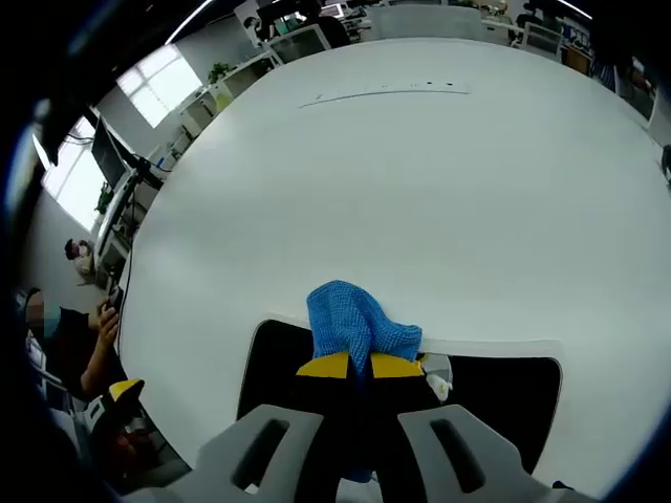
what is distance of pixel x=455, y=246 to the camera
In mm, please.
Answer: 144
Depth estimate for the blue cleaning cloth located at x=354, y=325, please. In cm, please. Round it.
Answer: 11
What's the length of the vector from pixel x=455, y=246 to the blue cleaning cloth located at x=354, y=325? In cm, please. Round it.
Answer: 9
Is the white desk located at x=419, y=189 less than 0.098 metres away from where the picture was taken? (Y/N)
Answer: N
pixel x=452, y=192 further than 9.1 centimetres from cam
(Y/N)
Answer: Y
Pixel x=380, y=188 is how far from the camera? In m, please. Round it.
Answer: 0.19
